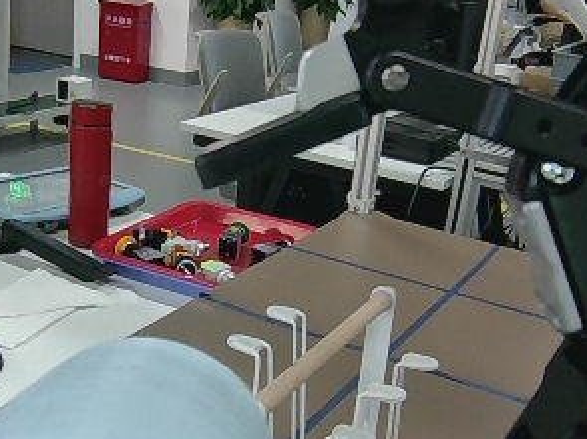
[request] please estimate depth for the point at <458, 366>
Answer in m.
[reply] roughly 1.002m
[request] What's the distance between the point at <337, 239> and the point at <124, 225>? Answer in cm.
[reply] roughly 37.3cm
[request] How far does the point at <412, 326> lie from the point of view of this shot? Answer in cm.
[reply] roughly 109.3cm
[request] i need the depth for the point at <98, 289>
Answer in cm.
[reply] roughly 126.0cm
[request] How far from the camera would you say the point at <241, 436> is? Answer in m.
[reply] roughly 0.167m
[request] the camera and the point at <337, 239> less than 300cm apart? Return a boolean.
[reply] true
